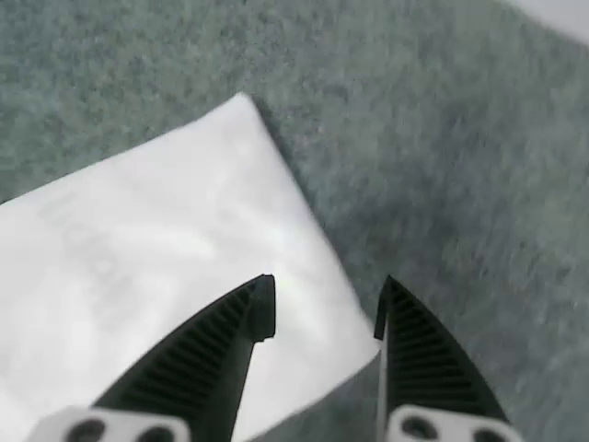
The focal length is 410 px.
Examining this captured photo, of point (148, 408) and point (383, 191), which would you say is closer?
point (148, 408)

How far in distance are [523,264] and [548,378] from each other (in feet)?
0.216

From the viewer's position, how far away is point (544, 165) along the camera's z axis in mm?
250

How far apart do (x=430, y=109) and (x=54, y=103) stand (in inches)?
7.64

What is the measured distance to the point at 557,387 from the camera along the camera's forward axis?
0.782 feet

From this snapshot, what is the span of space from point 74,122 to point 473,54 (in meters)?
0.221

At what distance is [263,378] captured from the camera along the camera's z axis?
208mm

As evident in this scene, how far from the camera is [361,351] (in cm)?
21.8

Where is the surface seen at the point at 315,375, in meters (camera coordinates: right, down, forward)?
(0.006, 0.079, 0.213)

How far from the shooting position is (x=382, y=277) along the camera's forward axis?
224 mm

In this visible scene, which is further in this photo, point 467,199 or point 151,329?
point 467,199

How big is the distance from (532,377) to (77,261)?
24.8cm

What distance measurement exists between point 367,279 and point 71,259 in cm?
14.6

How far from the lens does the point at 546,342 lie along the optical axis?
23.9 centimetres

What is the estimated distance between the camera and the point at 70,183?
0.196m

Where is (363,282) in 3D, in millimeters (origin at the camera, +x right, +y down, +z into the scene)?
(32, 32, 221)

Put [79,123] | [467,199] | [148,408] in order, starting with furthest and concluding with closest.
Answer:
1. [467,199]
2. [79,123]
3. [148,408]

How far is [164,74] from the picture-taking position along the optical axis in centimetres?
20.7

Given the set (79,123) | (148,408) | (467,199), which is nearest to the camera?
(148,408)

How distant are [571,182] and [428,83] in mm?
107

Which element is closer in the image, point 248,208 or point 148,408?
point 148,408

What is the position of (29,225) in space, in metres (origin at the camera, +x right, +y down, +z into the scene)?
(-0.126, 0.002, 0.192)

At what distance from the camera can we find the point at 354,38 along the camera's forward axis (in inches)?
9.06
